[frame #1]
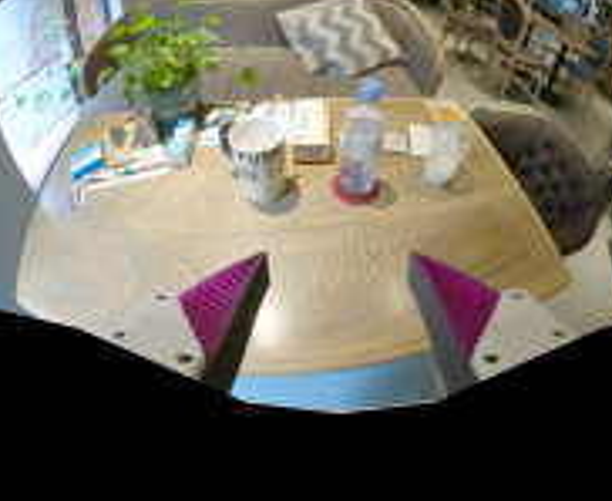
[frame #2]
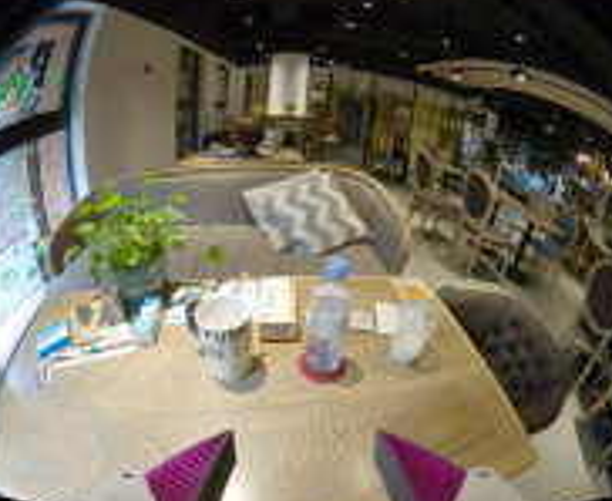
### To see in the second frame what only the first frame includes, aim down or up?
Down.

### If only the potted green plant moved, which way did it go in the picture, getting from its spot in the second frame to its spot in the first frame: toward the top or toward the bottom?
Toward the top.

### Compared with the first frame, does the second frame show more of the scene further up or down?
Up.

